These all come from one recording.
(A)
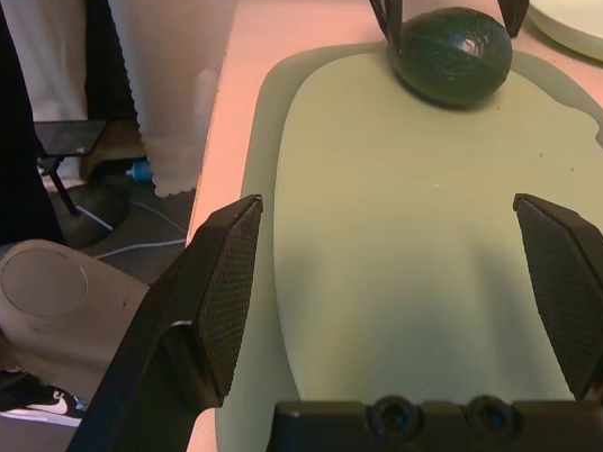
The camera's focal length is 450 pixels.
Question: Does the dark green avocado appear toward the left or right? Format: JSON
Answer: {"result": "right"}

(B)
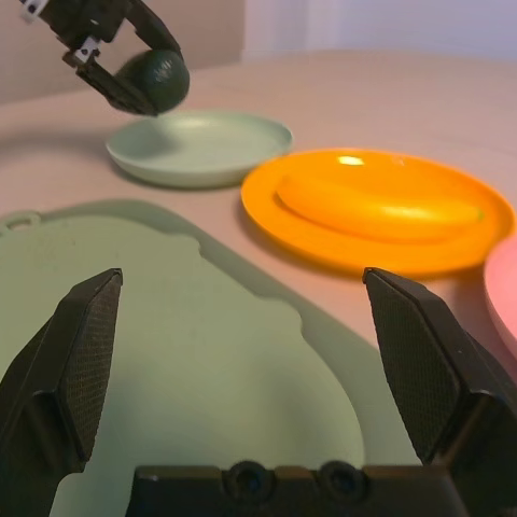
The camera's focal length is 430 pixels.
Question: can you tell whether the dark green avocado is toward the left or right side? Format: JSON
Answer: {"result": "left"}

